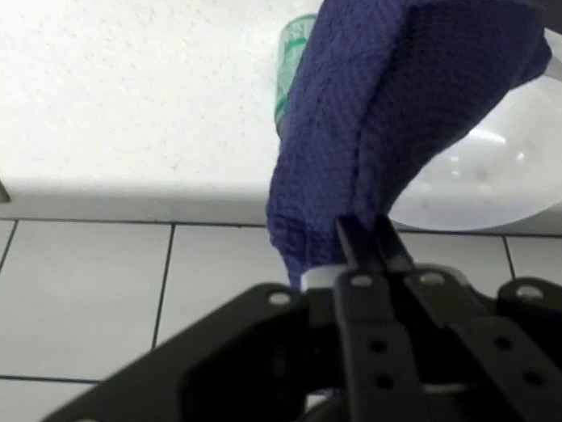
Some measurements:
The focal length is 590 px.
### If I'm looking through this camera, how far away is point 174,68?
0.530 m

### If I'm looking through this camera, how far away is the bowl at 517,166?
0.559 m

### If I'm looking through this camera, how far away is point 5,39?
0.516 m

### If I'm looking through this camera, how far away is point 332,318?
0.123 m

### If I'm looking through this camera, how far away is point 60,211?
0.723 m

### If I'm looking through this camera, how far away is point 240,31?
0.494 m

